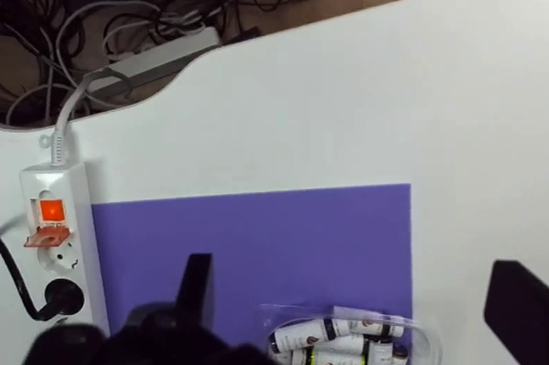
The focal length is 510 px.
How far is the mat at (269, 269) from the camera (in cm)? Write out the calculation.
Physical span ≈ 31.7 cm
Edges: (104, 280), (411, 261)
Span in pixels = √((411 - 104)² + (280 - 261)²) = 308 px
Distance = focal length · physical span / span in pixels = 510 · 31.7 / 308 = 52.5 cm
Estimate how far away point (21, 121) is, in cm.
119.1
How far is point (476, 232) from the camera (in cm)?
50.8
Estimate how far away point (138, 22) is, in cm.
110.8
